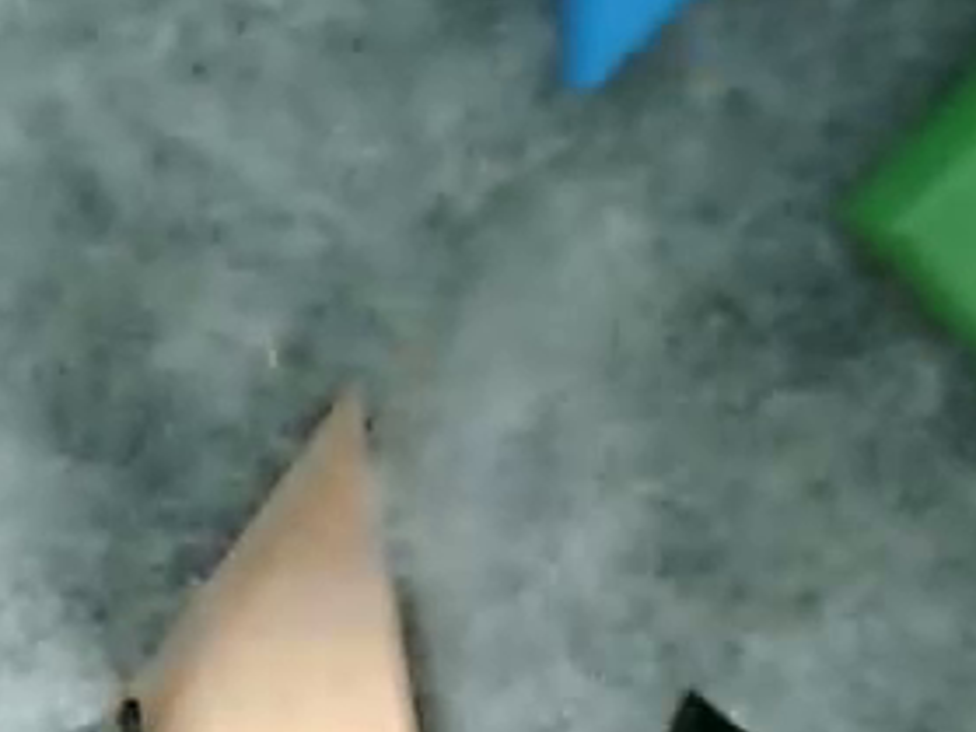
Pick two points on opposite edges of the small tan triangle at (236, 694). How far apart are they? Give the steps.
Physical size ≈ 2.1 cm
Edge pixels: (141, 710), (407, 667)
Size in the image = sqrt((407 - 141)^2 + (710 - 667)^2) = 269 px
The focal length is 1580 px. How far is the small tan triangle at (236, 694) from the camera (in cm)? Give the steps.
Depth = focal length * physical size / size in the image = 1580 * 2.1 / 269 = 12.3 cm
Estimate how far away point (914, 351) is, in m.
0.116
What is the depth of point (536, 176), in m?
0.110
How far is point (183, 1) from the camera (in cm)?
10.4
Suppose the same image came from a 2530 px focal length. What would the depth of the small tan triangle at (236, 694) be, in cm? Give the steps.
Depth = focal length * physical size / size in the image = 2530 * 2.1 / 269 = 19.8 cm
